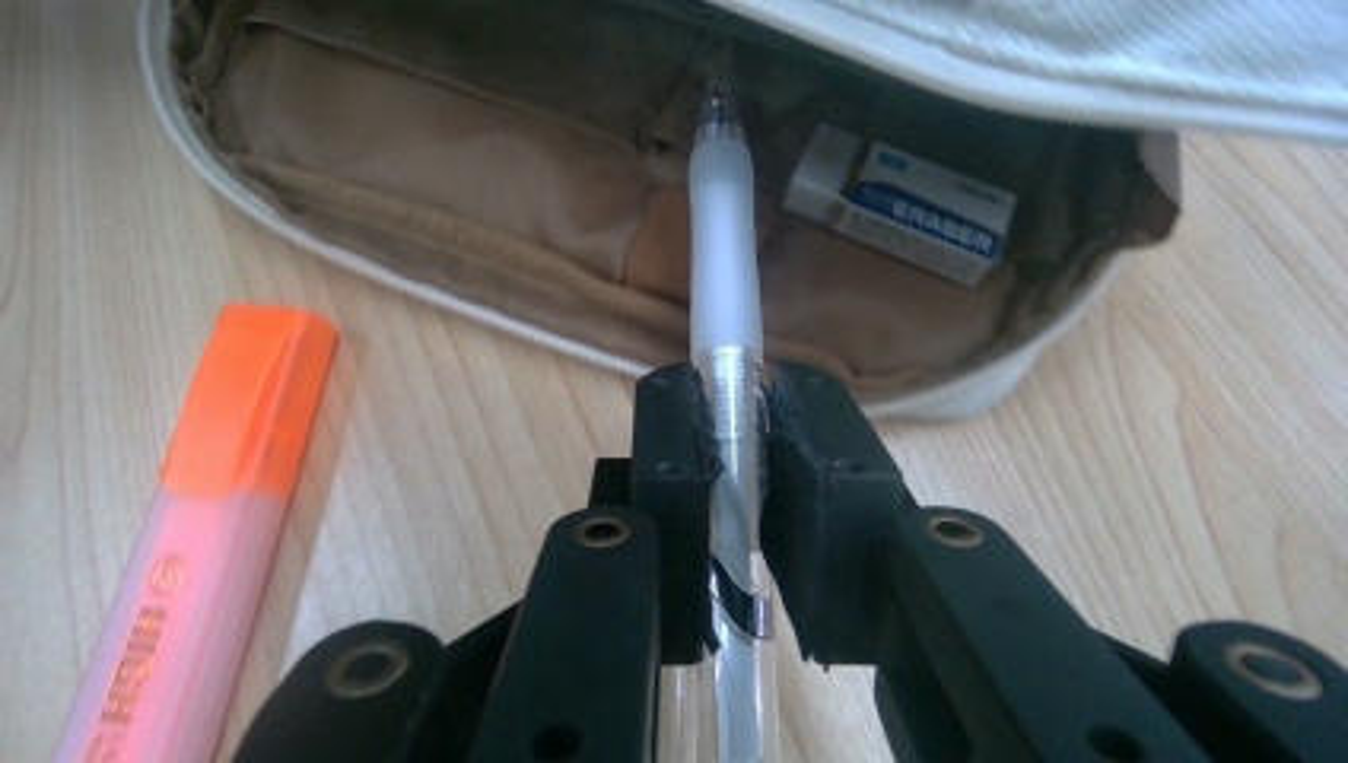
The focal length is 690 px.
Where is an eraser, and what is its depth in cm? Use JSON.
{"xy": [907, 205], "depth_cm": 13.3}
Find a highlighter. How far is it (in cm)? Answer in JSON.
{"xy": [208, 526], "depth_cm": 13.1}
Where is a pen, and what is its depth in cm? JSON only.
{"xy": [723, 236], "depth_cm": 9.8}
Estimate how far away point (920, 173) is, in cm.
13.6
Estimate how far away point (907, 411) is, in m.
0.134
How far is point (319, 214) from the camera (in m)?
0.154
